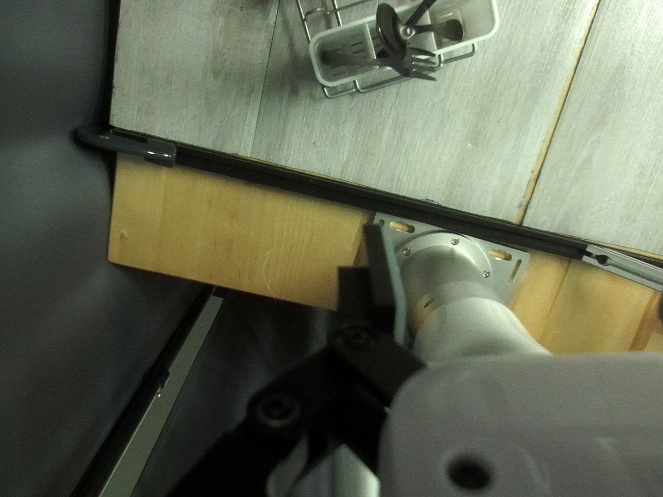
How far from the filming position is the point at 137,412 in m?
0.624

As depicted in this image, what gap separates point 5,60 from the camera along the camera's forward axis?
1.258ft

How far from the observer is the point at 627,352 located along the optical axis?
62.0 cm

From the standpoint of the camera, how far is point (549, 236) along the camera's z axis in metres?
0.563

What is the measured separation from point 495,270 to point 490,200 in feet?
0.273

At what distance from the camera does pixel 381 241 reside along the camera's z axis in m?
0.133

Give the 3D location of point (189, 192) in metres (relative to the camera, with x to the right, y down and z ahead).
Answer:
(-0.162, -0.064, 0.565)

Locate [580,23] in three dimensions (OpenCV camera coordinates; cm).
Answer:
(25.1, -22.7, 50.2)

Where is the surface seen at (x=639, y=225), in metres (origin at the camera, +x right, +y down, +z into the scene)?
(0.351, -0.027, 0.568)

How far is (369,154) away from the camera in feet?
1.795

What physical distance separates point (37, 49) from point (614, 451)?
496 millimetres

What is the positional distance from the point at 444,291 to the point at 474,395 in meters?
0.369

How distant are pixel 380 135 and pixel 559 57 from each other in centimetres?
19.8

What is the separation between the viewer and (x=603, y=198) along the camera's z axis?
55.9 cm

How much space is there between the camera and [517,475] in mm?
65

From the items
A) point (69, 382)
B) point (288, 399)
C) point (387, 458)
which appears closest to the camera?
point (387, 458)

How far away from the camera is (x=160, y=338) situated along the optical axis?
0.759 metres

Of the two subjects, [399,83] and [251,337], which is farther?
[251,337]

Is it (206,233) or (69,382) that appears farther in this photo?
(206,233)

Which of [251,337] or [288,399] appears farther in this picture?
[251,337]

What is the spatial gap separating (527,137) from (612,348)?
29.2cm

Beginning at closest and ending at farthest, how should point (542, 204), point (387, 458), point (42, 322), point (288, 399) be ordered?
point (387, 458)
point (288, 399)
point (42, 322)
point (542, 204)

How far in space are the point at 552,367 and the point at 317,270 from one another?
516 millimetres
